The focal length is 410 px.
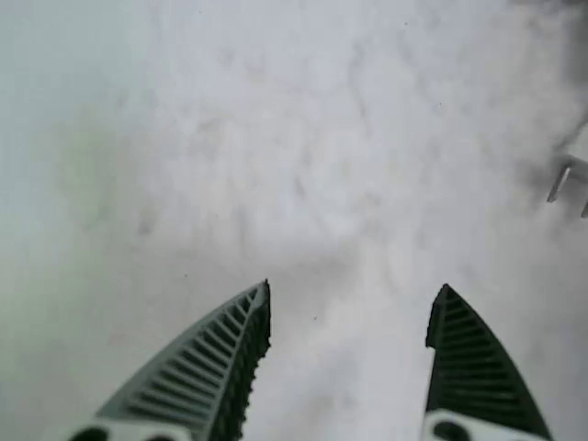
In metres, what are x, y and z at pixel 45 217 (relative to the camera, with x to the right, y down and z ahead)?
(-0.115, -0.002, 0.192)

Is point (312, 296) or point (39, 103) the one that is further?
point (39, 103)

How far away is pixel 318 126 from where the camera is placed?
17.3 centimetres

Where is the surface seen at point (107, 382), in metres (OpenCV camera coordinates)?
(-0.079, 0.068, 0.176)

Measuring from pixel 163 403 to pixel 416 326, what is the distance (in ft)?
0.337

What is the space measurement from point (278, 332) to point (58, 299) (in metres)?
0.101

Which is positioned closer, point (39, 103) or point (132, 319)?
point (132, 319)

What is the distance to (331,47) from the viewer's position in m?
0.176

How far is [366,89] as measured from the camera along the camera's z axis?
0.560 ft

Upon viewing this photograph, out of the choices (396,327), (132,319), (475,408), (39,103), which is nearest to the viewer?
(475,408)

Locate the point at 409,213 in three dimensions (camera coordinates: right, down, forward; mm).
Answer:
(45, -3, 161)

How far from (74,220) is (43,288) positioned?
33mm

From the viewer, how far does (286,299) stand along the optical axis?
0.544ft

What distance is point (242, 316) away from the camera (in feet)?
0.357

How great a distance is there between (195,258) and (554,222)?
139mm

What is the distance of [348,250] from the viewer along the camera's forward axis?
16.4cm

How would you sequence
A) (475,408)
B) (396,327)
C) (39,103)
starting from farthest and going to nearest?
(39,103) > (396,327) > (475,408)

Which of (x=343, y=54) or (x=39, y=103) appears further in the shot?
(x=39, y=103)

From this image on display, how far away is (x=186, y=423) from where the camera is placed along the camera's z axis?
7.7cm

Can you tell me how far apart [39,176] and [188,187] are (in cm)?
7.5

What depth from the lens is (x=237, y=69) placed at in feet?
0.599

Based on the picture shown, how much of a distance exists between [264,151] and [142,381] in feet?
0.366

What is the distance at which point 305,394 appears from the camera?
0.160 metres
